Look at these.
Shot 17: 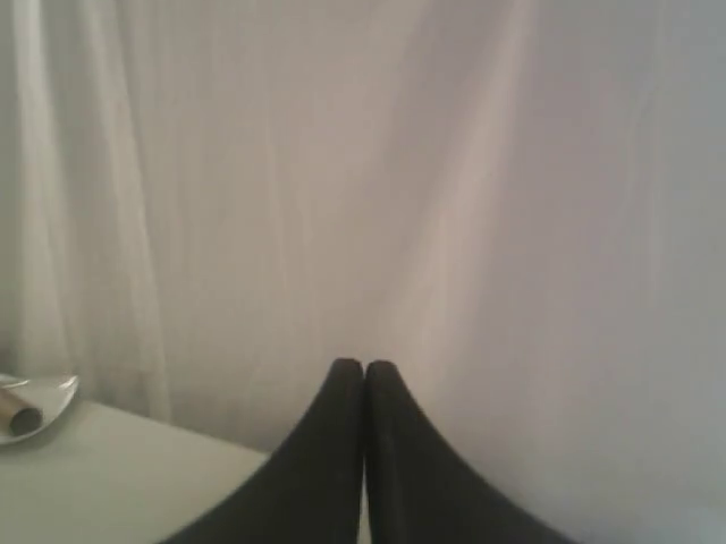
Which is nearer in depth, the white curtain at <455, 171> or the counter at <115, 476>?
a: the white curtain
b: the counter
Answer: a
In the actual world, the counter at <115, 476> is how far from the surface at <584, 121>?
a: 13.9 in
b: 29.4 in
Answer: b
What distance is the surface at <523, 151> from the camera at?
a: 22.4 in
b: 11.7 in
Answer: a
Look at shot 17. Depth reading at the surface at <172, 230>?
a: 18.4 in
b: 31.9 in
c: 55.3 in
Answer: b
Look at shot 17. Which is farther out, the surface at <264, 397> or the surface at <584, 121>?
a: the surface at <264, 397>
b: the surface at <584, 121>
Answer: a
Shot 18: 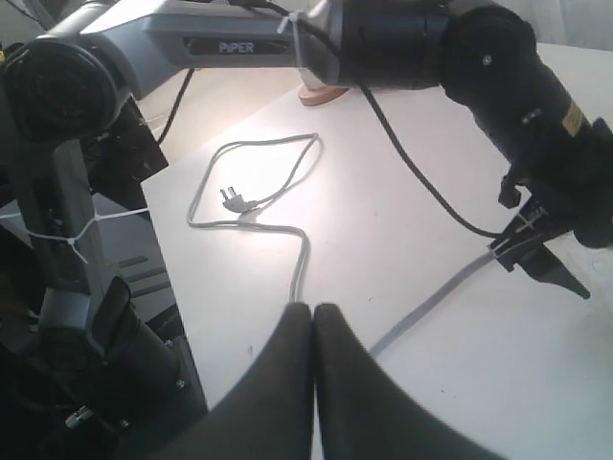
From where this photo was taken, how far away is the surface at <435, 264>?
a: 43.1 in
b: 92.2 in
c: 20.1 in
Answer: c
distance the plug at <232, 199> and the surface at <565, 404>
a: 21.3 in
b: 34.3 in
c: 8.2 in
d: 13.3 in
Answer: a
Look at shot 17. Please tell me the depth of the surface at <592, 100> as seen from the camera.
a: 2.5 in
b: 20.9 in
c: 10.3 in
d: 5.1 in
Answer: b
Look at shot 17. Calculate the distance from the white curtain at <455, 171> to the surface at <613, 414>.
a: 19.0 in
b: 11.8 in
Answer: b
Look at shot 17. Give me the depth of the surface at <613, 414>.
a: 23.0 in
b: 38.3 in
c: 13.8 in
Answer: a
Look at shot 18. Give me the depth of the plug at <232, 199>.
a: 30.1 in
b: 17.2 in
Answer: a
